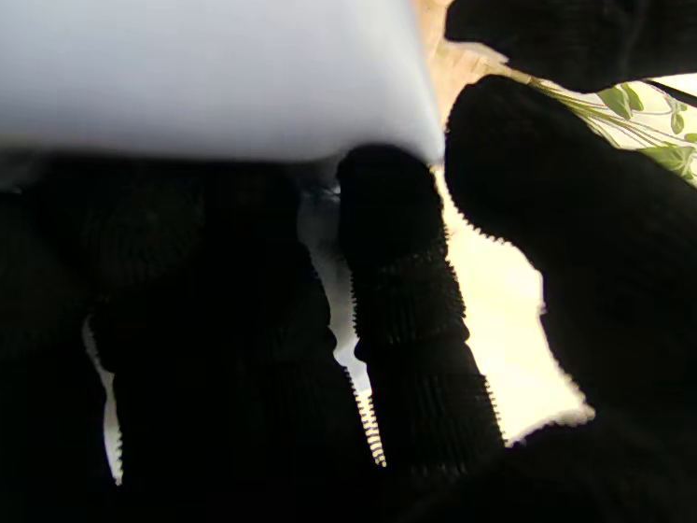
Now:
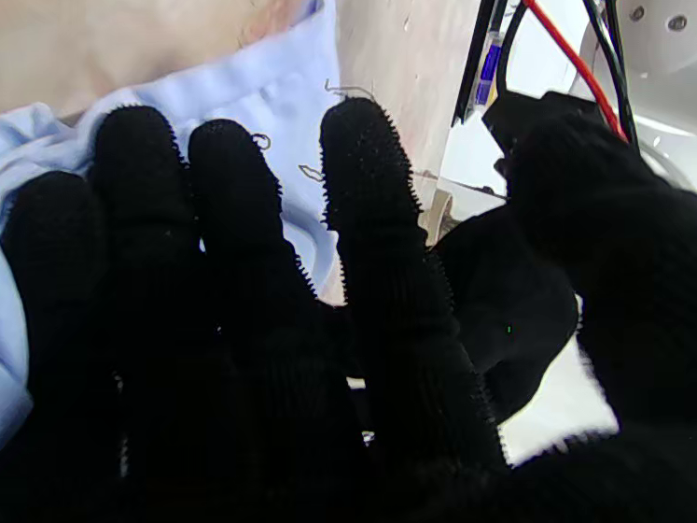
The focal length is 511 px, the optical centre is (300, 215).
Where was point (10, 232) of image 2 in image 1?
moved
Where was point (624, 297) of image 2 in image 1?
on the gripper
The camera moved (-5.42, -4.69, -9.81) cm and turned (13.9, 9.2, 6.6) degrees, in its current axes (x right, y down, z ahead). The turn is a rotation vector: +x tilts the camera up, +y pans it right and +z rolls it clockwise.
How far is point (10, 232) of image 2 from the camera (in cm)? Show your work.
In image 1: it moved, so can't triangulate
Estimated depth: about 9.4 cm
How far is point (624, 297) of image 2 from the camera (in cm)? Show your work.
In image 1: it moves with the camera, so can't triangulate
Estimated depth: about 6.6 cm
